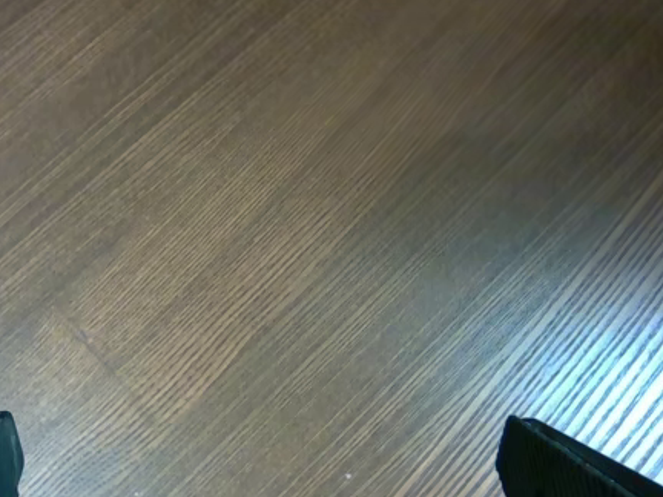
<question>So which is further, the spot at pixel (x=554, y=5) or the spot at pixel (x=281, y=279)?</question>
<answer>the spot at pixel (x=554, y=5)</answer>
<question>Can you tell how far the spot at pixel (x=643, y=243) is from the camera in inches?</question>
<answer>13.5 in</answer>
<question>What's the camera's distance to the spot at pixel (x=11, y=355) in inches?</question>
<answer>10.7 in</answer>
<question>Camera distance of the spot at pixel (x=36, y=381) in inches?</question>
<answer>10.6 in</answer>
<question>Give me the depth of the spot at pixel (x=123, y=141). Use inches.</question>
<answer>12.0 in</answer>
